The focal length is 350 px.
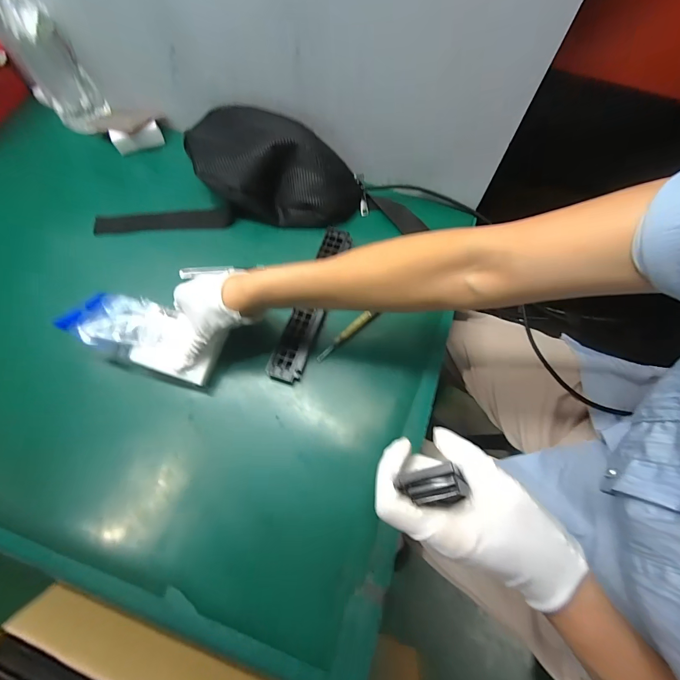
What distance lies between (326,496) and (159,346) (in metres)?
0.258

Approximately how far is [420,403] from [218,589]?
0.288 meters

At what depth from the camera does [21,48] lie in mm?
473

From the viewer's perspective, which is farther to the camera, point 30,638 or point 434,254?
point 30,638

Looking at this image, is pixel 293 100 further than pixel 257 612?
Yes

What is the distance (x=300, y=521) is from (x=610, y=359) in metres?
0.465

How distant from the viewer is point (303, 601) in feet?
1.130

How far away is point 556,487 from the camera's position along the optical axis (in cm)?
38.4

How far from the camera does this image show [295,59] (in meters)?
0.412

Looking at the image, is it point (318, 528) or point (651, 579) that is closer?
point (651, 579)

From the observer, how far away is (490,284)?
0.931ft

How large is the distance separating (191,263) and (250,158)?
0.189 meters

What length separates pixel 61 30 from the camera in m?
0.469

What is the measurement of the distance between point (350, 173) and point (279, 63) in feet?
0.505

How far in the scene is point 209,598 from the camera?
1.130 ft

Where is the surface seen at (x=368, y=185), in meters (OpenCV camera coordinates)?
(0.043, -0.234, 0.522)

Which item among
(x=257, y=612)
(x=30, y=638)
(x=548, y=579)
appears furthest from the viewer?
(x=30, y=638)

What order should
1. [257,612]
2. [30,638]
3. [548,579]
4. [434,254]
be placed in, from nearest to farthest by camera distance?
[548,579] < [434,254] < [257,612] < [30,638]

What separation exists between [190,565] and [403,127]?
0.582 metres

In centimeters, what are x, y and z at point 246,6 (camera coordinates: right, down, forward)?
(-10.1, -36.1, 37.4)

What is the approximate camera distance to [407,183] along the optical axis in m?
0.513

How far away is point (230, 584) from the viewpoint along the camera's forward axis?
349 mm

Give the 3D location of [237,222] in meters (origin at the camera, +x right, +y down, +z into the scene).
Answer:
(-0.152, -0.173, 0.511)
